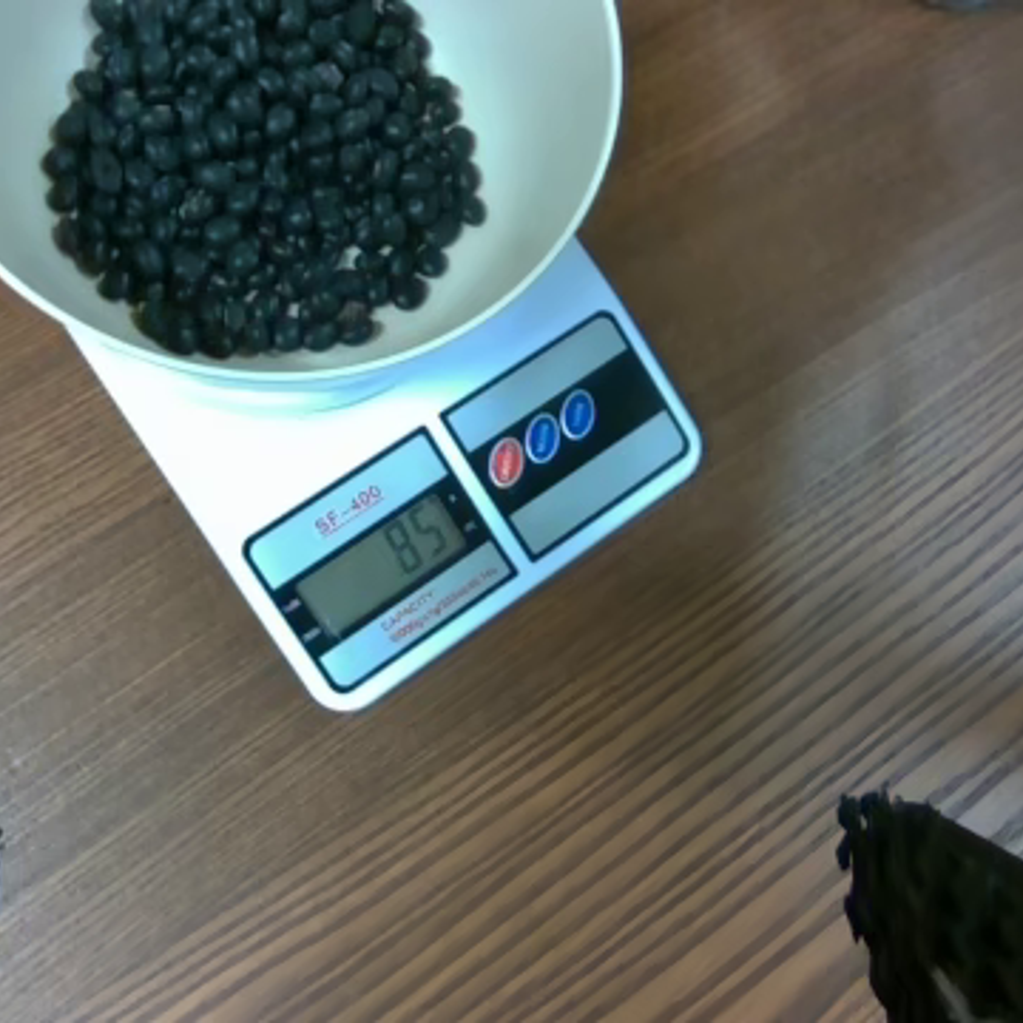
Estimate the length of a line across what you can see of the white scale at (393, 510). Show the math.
Real size ≈ 15.0 cm
Edge pixels: (204, 536), (599, 273)
Size in pixels = √((599 − 204)² + (536 − 273)²) = 475 px
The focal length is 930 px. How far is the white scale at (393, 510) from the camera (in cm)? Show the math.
Distance from the camera = focal length × real size ÷ size in pixels = 930 × 15.0 ÷ 475 = 29.4 cm
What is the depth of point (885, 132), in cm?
35.2
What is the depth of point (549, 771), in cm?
30.2
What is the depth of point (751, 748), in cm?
31.4
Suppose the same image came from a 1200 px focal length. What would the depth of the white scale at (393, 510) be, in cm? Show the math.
Distance from the camera = focal length × real size ÷ size in pixels = 1200 × 15.0 ÷ 475 = 37.9 cm
